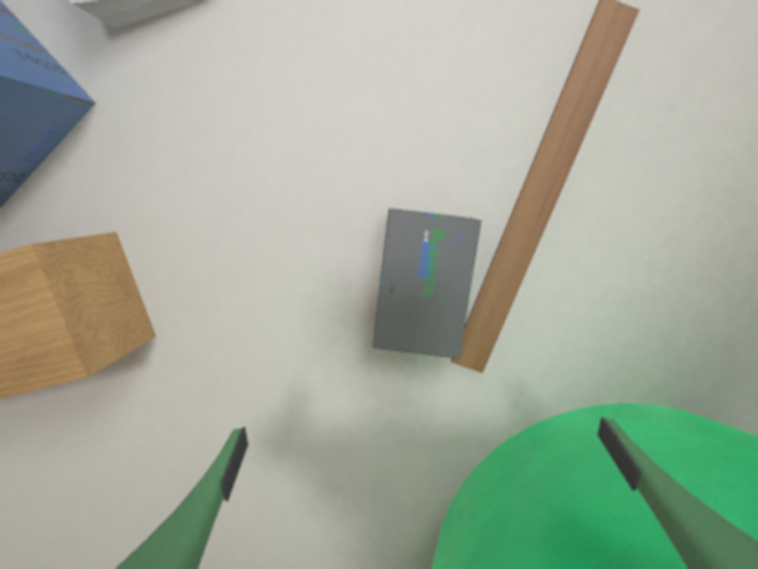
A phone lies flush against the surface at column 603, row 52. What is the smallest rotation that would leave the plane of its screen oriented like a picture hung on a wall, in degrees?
around 90°
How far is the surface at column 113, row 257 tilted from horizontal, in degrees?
around 90°
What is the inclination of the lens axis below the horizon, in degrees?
around 78°
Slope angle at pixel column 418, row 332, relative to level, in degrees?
around 0°
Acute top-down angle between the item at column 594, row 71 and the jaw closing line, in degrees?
around 69°
